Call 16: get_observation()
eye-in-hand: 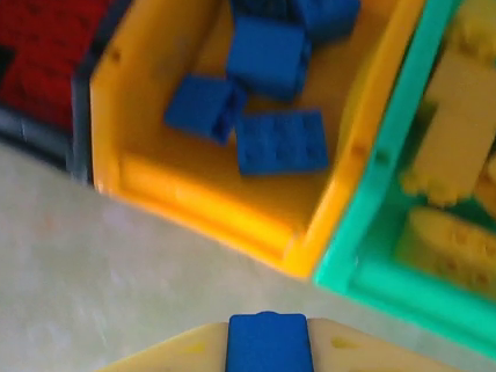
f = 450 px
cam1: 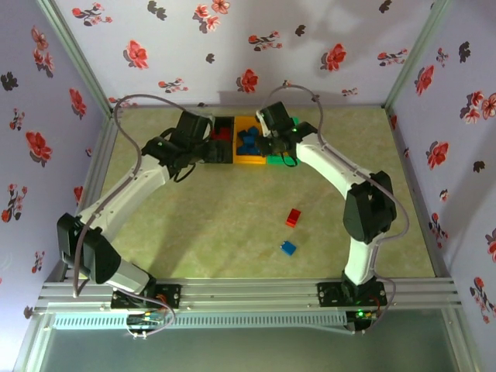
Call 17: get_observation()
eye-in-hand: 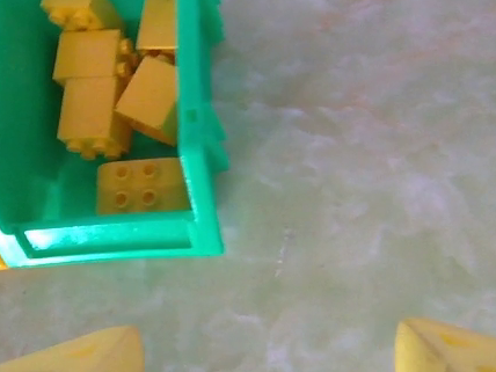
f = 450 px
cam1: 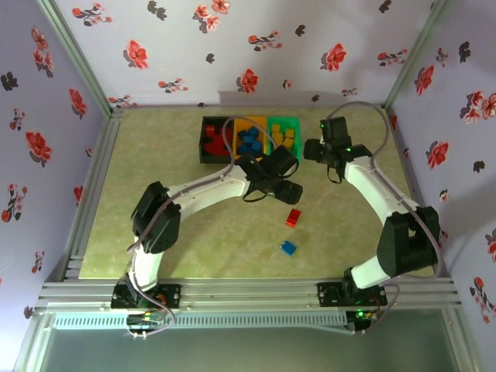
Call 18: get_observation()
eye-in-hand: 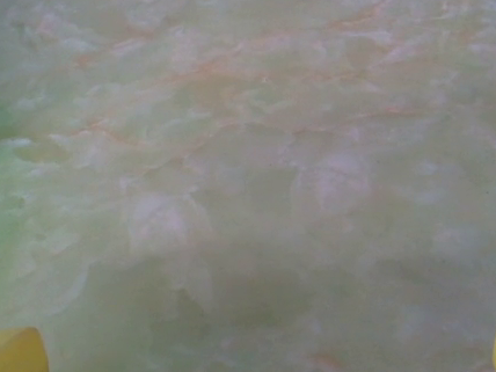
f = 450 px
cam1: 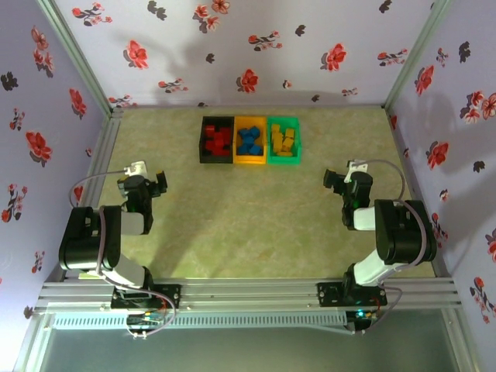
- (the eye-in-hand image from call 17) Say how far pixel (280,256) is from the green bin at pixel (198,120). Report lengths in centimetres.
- Estimated: 9.9 centimetres.
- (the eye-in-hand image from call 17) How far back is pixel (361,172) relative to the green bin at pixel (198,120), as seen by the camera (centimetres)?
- Looks like 6.0 centimetres.
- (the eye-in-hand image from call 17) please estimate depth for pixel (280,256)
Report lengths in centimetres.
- Looks like 25.9 centimetres.
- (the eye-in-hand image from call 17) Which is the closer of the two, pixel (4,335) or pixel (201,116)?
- That's pixel (201,116).
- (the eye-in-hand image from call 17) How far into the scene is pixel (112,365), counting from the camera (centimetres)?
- It's about 7.9 centimetres away.
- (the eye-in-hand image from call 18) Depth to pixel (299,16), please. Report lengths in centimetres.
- 26.8 centimetres.
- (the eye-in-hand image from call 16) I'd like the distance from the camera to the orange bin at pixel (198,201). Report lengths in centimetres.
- Roughly 22.0 centimetres from the viewpoint.
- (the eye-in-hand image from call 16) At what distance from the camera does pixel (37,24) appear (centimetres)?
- Around 26.4 centimetres.
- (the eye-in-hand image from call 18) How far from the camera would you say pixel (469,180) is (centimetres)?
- Around 18.3 centimetres.
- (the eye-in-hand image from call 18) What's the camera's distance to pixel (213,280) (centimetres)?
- Its depth is about 17.0 centimetres.
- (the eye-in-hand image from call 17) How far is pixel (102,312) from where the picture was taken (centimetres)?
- The camera is 26.8 centimetres from pixel (102,312).
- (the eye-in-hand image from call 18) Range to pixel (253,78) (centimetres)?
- The camera is 23.7 centimetres from pixel (253,78).
